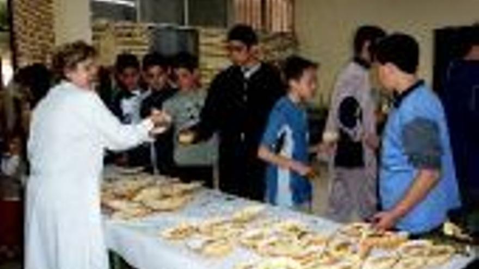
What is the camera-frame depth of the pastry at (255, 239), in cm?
311.3
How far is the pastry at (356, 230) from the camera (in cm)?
314.3
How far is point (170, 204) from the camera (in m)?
3.861
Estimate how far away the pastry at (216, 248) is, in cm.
296.1
